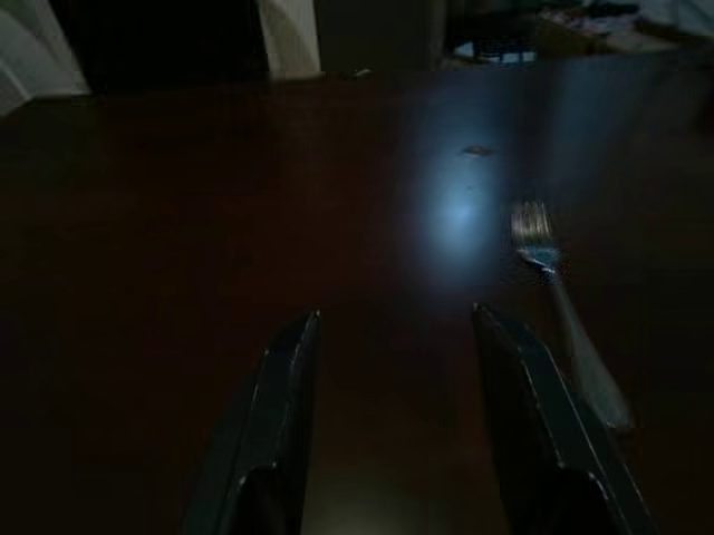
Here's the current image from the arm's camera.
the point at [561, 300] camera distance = 271mm
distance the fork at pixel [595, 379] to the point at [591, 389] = 7mm
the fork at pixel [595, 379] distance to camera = 225mm
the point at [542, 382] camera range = 79mm
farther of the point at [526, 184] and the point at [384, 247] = the point at [526, 184]
